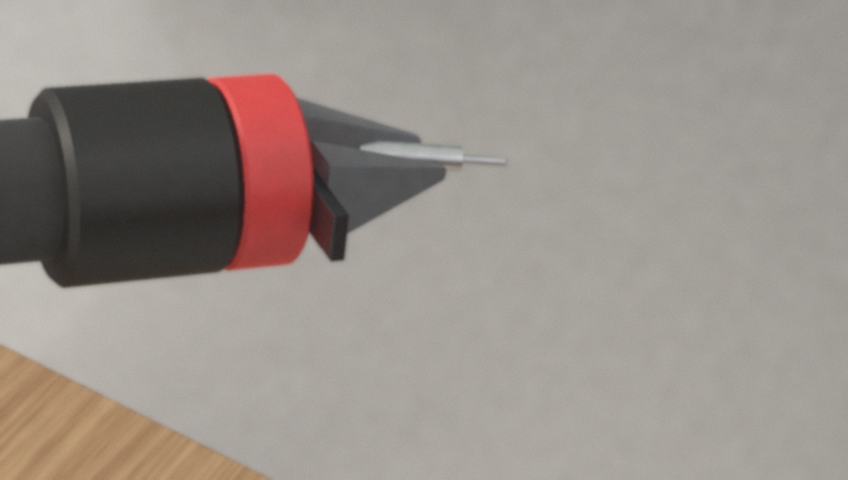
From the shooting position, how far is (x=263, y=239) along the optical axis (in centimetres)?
78.7

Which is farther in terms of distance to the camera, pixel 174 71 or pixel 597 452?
pixel 174 71

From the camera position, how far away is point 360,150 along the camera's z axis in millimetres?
811

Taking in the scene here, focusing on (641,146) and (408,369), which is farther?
(641,146)

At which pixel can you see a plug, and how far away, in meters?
[434,154], 0.836 meters

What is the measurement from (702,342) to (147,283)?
654mm

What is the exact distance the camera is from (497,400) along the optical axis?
2.418 meters

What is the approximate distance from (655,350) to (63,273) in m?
1.743

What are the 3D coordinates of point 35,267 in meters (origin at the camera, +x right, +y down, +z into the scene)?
(-0.464, 0.033, 2.581)

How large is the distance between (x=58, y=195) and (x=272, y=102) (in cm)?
8.6

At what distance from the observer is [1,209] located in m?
0.751

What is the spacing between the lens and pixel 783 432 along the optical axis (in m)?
2.376

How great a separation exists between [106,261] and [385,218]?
73.20 inches

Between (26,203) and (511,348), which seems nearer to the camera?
(26,203)

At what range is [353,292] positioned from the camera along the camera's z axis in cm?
254.0

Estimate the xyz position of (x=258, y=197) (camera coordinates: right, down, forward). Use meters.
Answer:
(-0.059, -0.015, 0.777)

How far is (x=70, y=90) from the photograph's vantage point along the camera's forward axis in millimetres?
773

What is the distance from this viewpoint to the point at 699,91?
9.095ft
